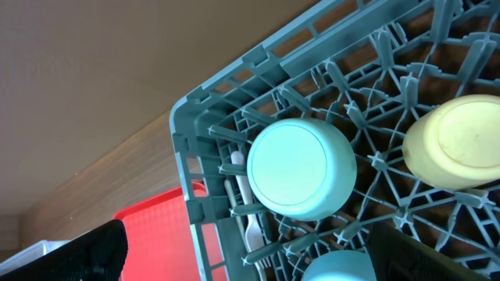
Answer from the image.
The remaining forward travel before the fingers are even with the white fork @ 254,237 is 19 cm.
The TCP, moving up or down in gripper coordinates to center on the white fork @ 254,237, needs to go 19 cm down.
